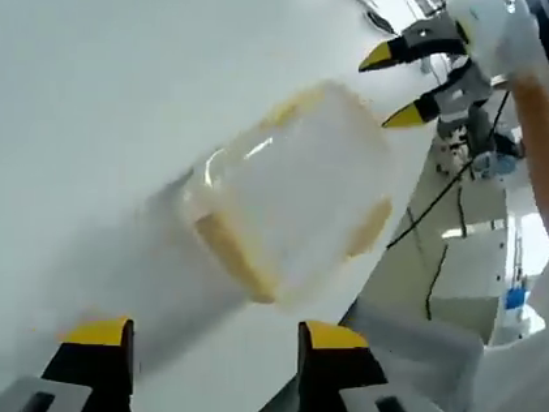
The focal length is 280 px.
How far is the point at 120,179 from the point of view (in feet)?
0.558

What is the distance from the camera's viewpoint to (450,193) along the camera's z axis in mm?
2851

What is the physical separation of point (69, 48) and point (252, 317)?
0.275m

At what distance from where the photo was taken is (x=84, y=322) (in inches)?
5.47

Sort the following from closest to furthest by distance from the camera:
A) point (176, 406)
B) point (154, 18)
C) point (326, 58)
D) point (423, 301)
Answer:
point (176, 406) → point (154, 18) → point (326, 58) → point (423, 301)

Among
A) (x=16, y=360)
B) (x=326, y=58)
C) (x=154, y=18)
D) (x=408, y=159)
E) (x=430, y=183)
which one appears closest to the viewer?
(x=16, y=360)

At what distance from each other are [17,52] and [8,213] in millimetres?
137

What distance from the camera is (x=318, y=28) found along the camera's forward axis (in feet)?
1.171

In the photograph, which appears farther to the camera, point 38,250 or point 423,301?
point 423,301

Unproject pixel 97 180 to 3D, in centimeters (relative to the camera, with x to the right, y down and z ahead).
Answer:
(-12.0, -1.7, 15.9)

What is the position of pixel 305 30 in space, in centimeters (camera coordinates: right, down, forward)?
(5.6, -24.6, 33.4)

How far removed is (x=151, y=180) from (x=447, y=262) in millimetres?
2872

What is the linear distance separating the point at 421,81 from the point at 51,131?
789 millimetres

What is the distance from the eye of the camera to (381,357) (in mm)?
250

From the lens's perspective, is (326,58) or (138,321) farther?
(326,58)

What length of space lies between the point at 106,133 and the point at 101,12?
0.133m

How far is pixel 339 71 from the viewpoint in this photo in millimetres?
357

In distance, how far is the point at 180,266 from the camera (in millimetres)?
187

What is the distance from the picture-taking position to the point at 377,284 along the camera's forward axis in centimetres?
167.0

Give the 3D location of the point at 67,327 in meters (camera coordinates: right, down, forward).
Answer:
(-0.132, 0.085, 0.131)

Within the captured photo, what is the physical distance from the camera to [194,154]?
0.680 feet

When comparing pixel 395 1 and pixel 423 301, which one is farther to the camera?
pixel 423 301

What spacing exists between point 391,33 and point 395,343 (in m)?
0.657
